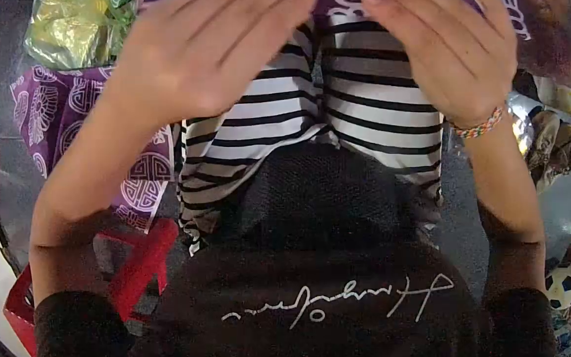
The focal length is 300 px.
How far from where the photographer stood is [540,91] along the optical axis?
632mm

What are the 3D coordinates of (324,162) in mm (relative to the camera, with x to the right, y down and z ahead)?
(42, -17, 331)

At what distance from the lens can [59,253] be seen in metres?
0.209

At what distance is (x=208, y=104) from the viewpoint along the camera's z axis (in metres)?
0.138

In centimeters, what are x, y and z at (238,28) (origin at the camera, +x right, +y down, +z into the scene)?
(-2.2, -7.1, 13.1)

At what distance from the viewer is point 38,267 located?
203 millimetres

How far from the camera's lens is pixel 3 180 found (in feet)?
2.557

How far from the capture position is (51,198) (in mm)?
202

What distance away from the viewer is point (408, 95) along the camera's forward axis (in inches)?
9.63

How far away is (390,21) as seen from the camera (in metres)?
0.145

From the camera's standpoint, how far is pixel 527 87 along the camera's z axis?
652 millimetres
